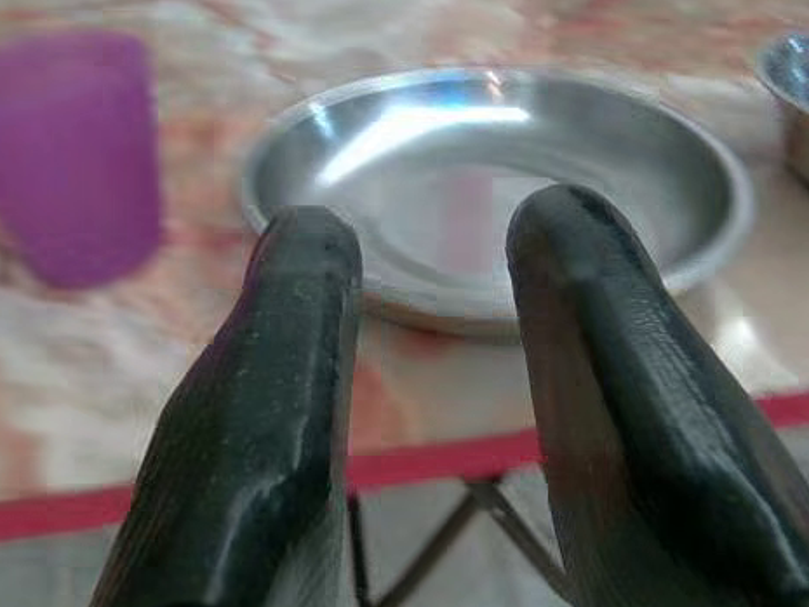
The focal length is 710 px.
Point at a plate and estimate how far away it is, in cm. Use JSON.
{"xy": [494, 180], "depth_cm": 31.9}
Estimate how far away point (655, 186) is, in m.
0.30
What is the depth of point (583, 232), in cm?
8.6
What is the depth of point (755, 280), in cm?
25.8
